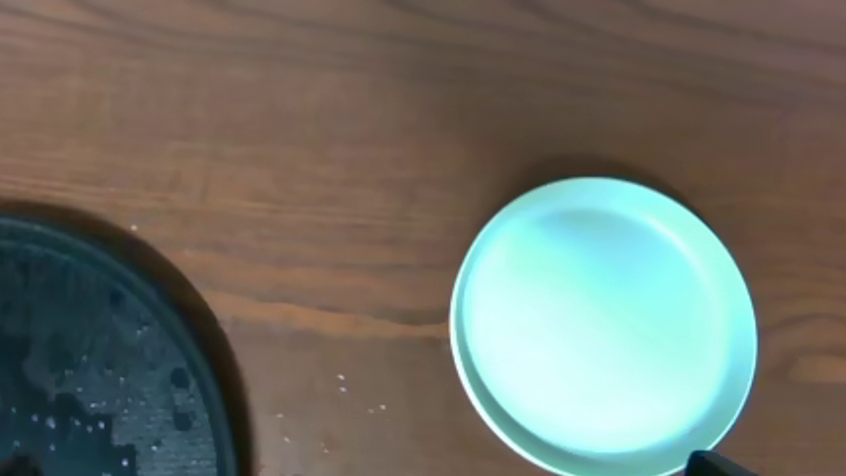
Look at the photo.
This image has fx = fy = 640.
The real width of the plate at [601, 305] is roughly 19.3 centimetres.
